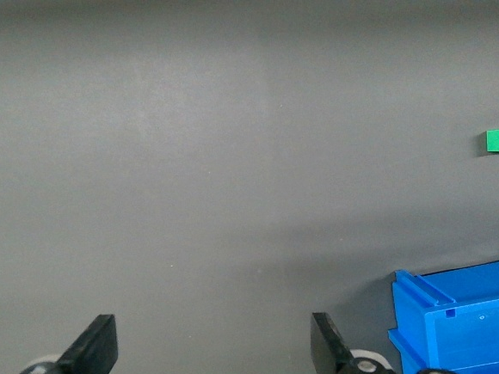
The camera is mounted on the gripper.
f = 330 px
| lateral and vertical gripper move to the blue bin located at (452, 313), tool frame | right: 12.2 inches and down: 4.2 inches |
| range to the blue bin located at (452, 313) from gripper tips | 17.1 inches |
